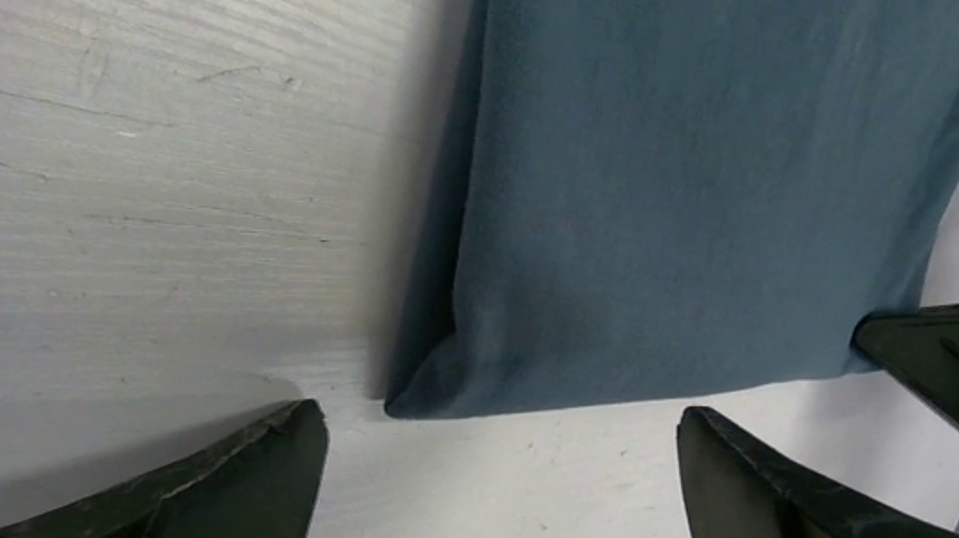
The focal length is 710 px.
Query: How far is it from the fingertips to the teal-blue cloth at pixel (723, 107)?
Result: about 11.0 cm
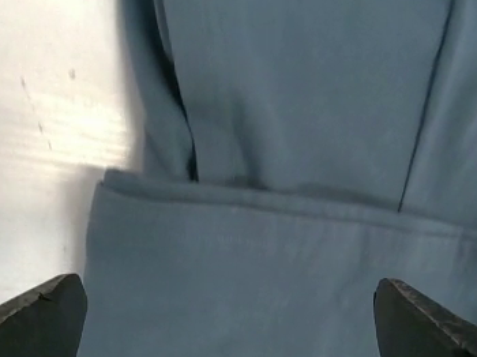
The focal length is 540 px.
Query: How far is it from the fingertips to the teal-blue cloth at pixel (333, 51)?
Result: about 17.4 cm
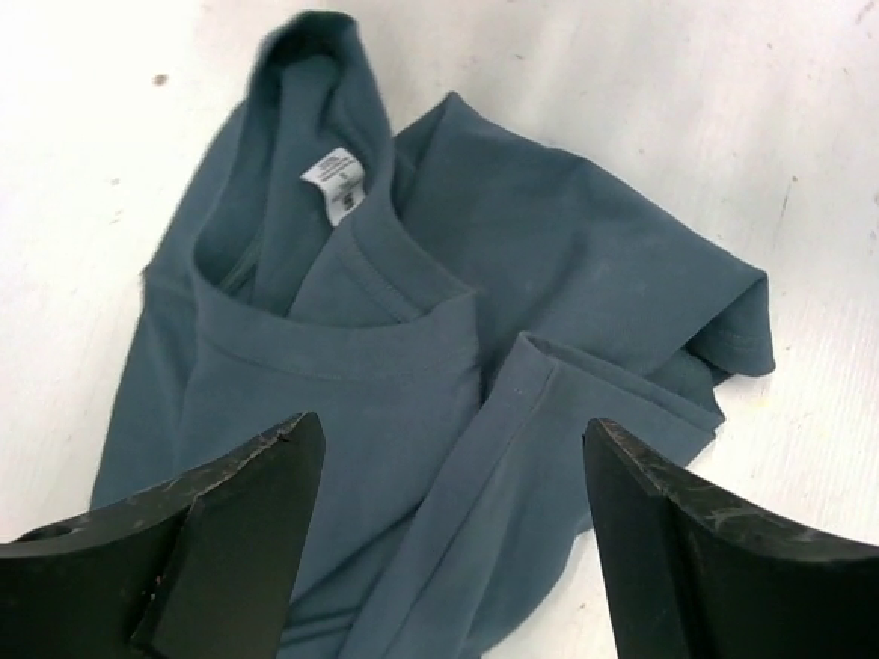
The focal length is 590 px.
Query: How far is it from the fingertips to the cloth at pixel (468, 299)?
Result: about 10.9 cm
